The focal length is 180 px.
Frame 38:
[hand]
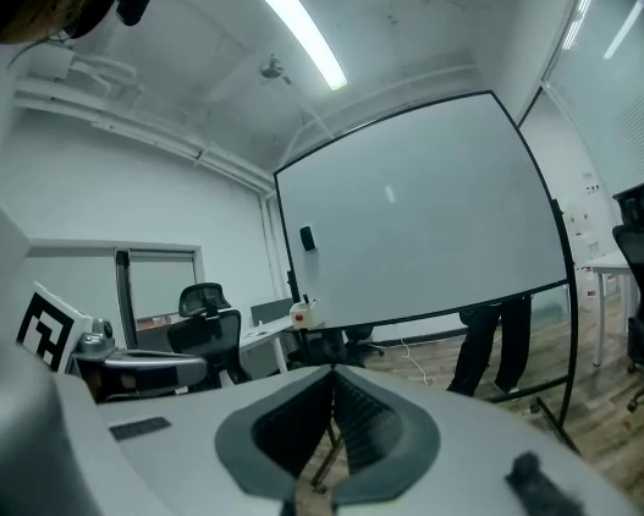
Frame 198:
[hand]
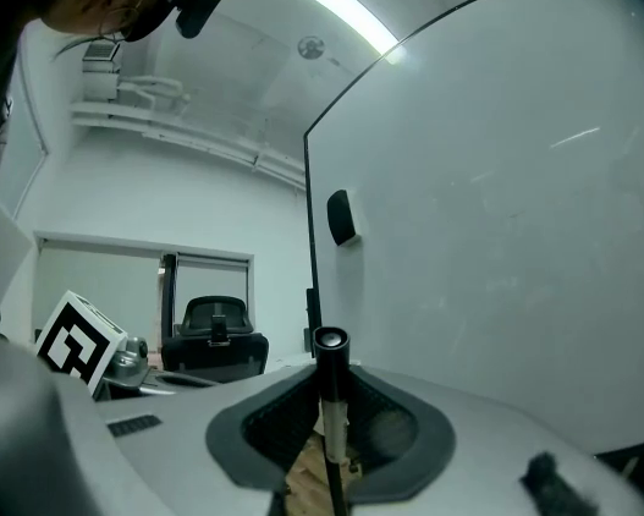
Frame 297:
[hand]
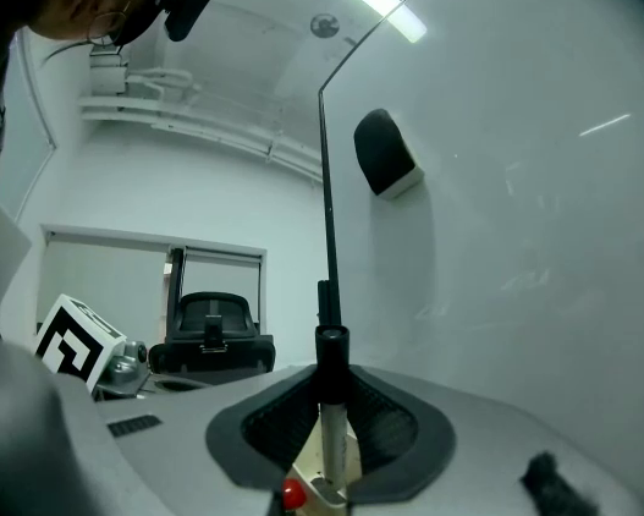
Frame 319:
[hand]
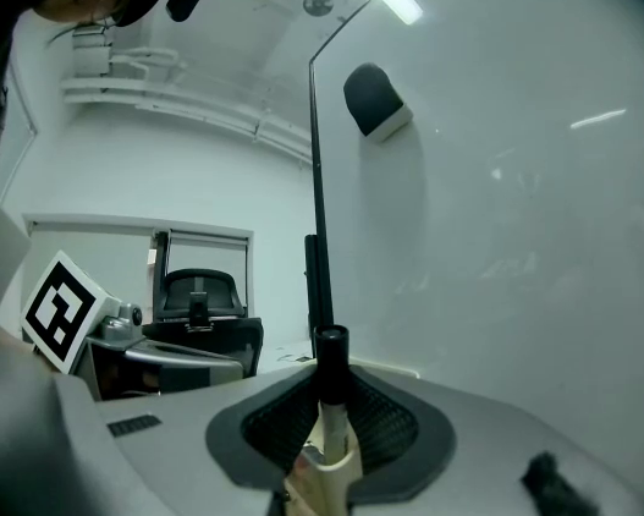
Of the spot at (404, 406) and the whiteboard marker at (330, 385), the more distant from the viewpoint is the whiteboard marker at (330, 385).
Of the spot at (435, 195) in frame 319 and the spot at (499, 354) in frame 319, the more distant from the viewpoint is the spot at (435, 195) in frame 319.
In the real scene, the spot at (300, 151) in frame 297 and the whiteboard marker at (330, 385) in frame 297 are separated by 87.3 inches, point to point.
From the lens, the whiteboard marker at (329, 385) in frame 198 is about 3.4 inches away.
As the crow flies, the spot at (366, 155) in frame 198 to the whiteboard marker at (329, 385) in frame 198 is 16.0 inches.
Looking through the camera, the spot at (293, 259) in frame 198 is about 87.5 inches away.
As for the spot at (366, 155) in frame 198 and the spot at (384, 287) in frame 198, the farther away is the spot at (366, 155) in frame 198.
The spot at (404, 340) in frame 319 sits 5.5 inches from the camera.
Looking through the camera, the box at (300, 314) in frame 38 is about 30.3 inches away.
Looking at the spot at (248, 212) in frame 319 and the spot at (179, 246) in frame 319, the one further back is the spot at (248, 212) in frame 319.
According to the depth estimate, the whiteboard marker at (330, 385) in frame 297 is 3.4 inches from the camera.
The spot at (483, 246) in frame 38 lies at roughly 21.2 inches from the camera.
